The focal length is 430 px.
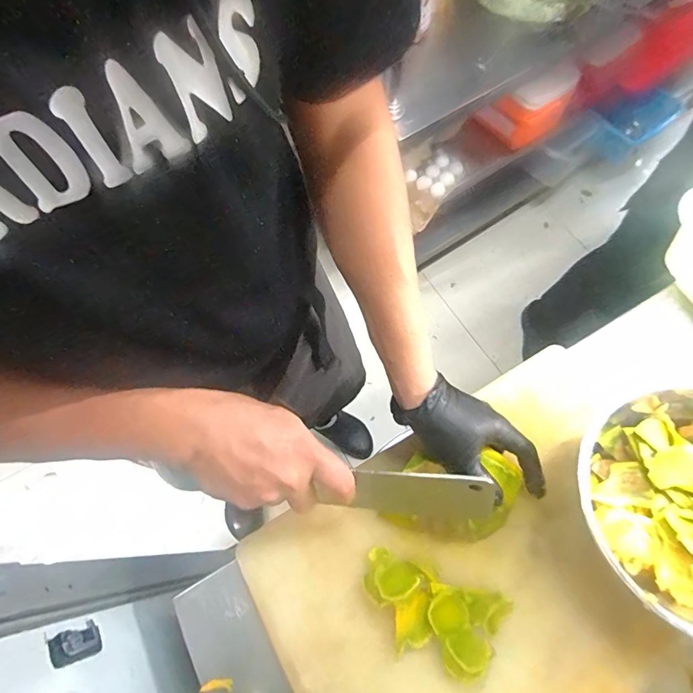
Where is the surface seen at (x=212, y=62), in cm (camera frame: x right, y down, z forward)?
(-6.2, -13.1, 19.7)

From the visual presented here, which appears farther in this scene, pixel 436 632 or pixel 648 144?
pixel 648 144

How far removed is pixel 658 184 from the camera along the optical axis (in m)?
1.045

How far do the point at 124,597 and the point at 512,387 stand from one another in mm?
514

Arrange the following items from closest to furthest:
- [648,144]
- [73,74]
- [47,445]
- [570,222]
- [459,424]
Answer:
[73,74] < [47,445] < [459,424] < [570,222] < [648,144]

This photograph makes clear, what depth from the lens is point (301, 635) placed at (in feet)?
1.345

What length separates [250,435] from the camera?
346 mm

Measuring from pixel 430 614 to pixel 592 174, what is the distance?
1943 mm

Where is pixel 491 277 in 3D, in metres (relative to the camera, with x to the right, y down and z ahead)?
(0.644, -0.305, 1.892)

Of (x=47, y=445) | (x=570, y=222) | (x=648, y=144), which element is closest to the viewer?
(x=47, y=445)

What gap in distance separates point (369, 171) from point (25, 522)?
0.487 m

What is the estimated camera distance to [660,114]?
1614 millimetres

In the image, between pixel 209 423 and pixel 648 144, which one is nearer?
pixel 209 423

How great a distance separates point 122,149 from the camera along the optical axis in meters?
0.200

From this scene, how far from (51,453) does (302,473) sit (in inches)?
7.29

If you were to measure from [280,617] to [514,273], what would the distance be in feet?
5.670

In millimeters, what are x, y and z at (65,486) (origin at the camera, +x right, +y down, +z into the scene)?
(-327, 163, 495)

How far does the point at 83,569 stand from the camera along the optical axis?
1.515 ft

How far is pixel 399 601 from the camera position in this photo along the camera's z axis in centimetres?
41.3

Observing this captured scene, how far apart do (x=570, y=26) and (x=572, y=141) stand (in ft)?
2.167

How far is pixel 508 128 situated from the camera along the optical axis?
1.244m

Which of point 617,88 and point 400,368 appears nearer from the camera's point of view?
point 400,368

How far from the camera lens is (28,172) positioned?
18.9 cm
